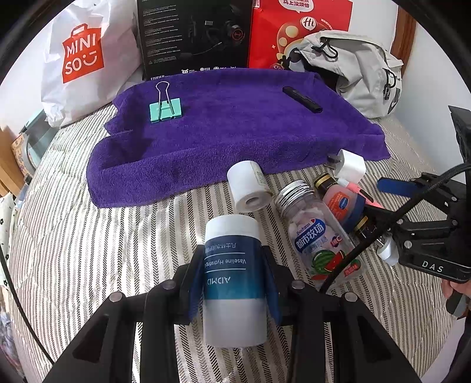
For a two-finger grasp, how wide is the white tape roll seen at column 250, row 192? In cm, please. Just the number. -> 2.7
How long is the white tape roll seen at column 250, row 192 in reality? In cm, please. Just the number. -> 4.0
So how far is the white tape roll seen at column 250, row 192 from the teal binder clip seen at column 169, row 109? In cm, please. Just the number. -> 16.5
